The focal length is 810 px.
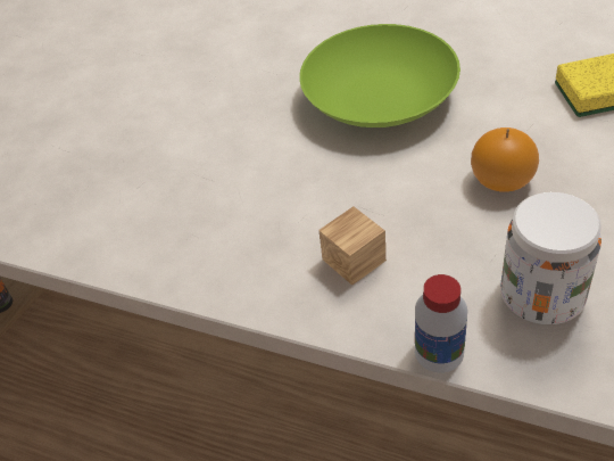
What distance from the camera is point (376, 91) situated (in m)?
0.989

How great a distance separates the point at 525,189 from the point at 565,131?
0.101 metres

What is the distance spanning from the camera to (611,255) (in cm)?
79.9

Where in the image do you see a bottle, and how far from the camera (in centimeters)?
(440, 324), 68.0 centimeters

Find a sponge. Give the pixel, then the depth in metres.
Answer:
(612, 82), 0.923 metres

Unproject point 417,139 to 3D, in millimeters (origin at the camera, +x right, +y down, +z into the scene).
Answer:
(125, -103, 932)

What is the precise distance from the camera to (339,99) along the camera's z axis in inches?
38.80

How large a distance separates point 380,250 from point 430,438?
0.956m

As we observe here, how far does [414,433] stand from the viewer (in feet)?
5.464

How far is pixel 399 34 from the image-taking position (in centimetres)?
101.5

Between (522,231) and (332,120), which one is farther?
(332,120)

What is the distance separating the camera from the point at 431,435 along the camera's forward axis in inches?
65.32

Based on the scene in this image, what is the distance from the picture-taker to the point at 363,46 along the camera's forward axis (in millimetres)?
1023

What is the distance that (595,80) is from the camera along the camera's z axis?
92.9 cm

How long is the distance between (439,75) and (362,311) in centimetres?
34.1

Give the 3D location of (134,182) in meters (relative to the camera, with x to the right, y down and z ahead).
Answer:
(-0.199, -0.055, 0.929)

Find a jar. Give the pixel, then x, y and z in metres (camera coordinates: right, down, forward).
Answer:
(550, 257), at (0.199, 0.022, 0.684)

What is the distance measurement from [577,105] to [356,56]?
0.877 feet
